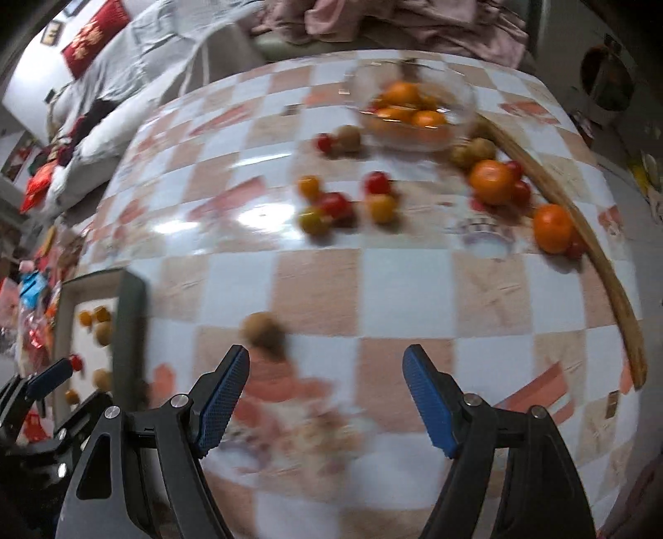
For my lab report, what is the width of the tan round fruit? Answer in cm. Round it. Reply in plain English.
Width-wise, the tan round fruit comes in at 3 cm.
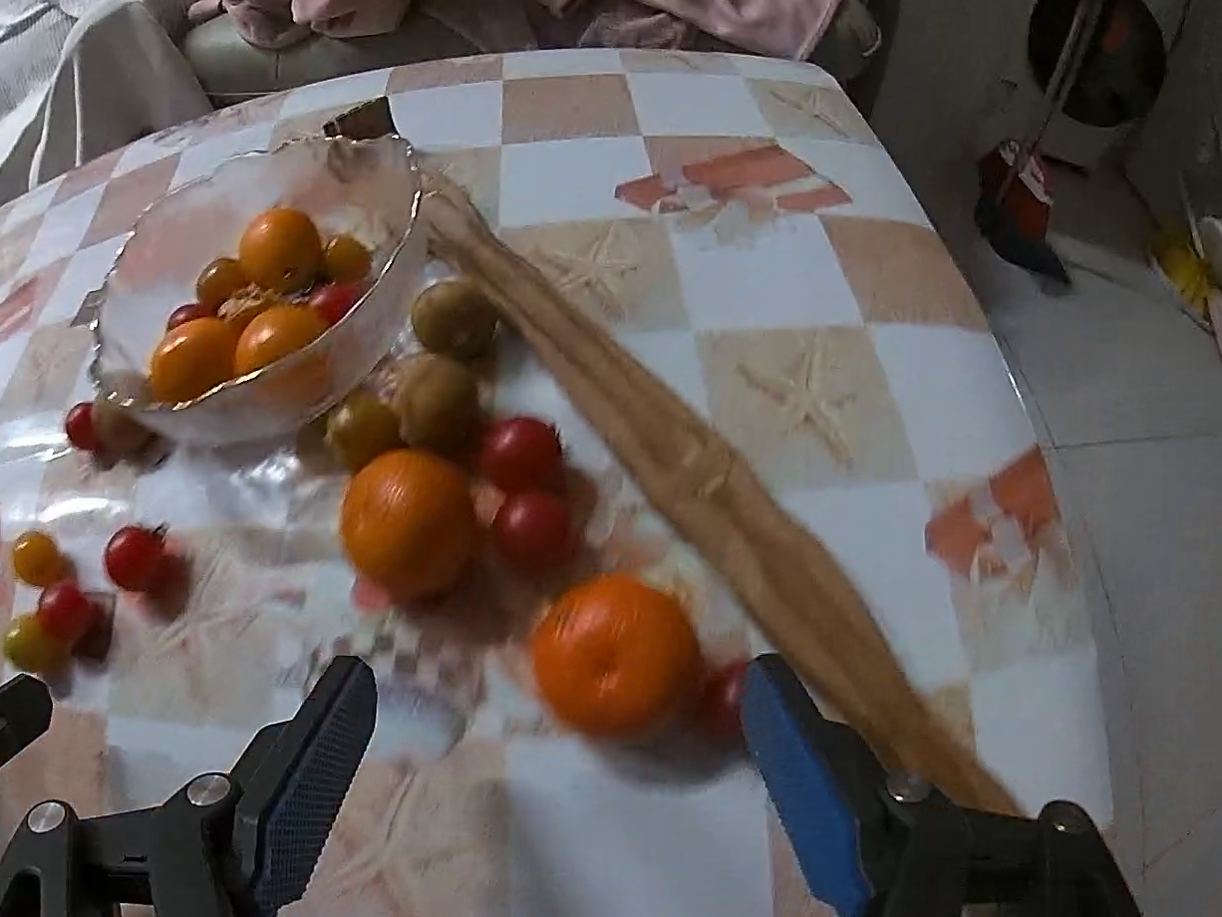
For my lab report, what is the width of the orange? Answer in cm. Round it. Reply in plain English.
Width-wise, the orange comes in at 4 cm.
